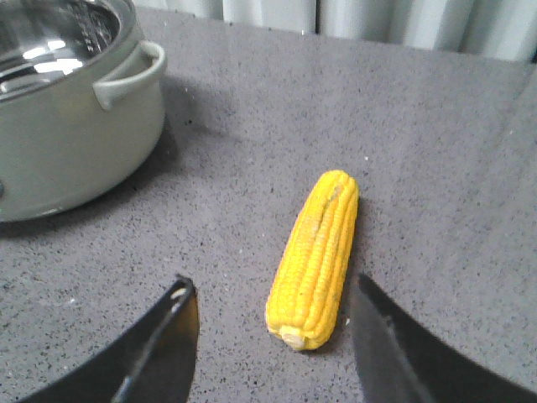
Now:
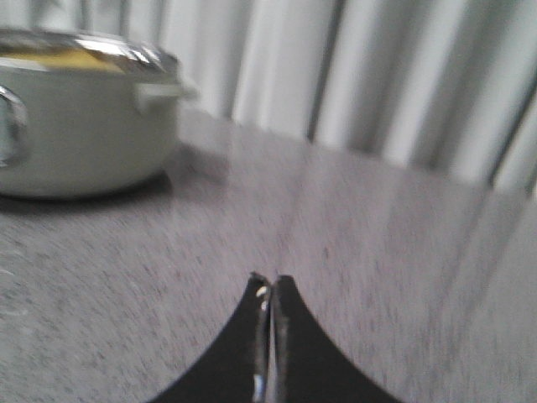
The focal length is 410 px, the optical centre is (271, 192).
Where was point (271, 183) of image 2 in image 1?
[278, 124]
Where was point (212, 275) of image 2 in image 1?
[229, 286]
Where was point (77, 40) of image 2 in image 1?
out of view
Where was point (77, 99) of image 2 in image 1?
[32, 125]
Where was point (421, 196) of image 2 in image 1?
[452, 105]
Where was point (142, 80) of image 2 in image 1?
[97, 70]
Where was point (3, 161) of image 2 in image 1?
out of view
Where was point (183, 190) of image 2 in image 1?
[183, 159]
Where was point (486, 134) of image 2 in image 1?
[533, 2]
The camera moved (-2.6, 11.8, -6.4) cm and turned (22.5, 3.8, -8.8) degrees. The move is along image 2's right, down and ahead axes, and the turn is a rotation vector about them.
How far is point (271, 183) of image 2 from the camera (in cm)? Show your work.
Match in image 1: (278, 124)
Lens distortion: small
Without the rotation = (278, 124) rotated by (-22.5, -3.8, 8.8) degrees = (248, 286)
Parallax in y = 286 - 183 = 103 px
Pixels from centre = 286 - 192 = 94 px
Depth = (focal length * move down - pixels from centre * move ahead) / parallax = (410 * 11.8 - 94 * (-6.4)) / 103 = (4838 - (-601.6)) / 103 = 5439.6 / 103 = 52.8 cm
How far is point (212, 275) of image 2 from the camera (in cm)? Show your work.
Match in image 1: (229, 286)
Lens distortion: small
Without the rotation = (229, 286) rotated by (-22.5, -3.8, 8.8) degrees = (159, 473)
Parallax in y = 473 - 275 = 198 px
Pixels from centre = 473 - 192 = 281 px
Depth = (focal length * move down - pixels from centre * move ahead) / parallax = (410 * 11.8 - 281 * (-6.4)) / 198 = (4838 - (-1798.4)) / 198 = 6636.4 / 198 = 33.5 cm
